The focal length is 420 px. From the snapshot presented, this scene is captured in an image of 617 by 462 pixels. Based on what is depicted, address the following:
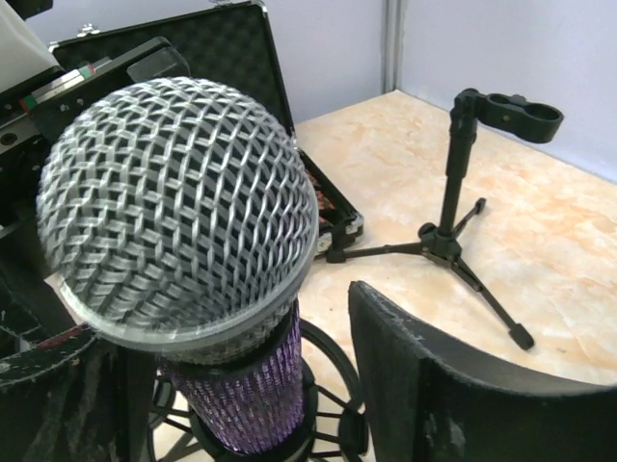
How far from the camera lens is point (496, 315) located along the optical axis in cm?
41.7

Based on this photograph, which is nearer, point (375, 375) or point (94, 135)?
point (94, 135)

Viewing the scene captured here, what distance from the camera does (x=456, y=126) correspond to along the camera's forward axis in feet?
1.18

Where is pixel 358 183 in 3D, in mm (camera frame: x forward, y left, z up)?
(608, -70, 68)

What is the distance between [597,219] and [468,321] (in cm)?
23.1

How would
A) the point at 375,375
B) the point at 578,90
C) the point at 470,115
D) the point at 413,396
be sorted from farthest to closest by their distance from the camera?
the point at 578,90, the point at 470,115, the point at 375,375, the point at 413,396

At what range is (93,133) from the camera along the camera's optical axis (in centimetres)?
6.9

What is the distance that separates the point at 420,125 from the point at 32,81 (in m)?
0.66

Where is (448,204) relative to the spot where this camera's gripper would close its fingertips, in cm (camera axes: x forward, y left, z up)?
(27.0, -15.3, 4.7)

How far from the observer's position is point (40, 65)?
0.14 meters

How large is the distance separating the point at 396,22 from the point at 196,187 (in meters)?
0.85

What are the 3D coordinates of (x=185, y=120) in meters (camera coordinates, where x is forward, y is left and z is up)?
(0.070, 0.021, 0.019)

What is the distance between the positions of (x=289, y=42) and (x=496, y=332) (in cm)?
58.4

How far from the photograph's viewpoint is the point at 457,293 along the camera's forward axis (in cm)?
44.0

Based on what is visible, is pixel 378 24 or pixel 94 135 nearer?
pixel 94 135

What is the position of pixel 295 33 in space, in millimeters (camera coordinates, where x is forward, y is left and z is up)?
(735, 24, 349)

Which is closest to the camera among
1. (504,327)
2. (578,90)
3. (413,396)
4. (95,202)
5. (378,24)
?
(95,202)

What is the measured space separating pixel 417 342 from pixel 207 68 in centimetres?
57.1

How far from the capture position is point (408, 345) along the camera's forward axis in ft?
0.30

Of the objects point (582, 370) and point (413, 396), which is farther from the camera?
point (582, 370)

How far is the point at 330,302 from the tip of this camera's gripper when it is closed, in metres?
0.30

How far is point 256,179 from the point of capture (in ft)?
0.24

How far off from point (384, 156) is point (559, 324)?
34.6 centimetres

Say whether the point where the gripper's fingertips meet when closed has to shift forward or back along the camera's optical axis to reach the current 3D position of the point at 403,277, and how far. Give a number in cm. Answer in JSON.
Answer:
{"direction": "forward", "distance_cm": 31.4}

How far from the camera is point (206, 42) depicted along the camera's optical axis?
567 millimetres

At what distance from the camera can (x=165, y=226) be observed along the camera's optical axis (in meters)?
0.07

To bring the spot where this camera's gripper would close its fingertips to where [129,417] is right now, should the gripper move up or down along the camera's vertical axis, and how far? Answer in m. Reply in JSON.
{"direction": "down", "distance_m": 0.025}
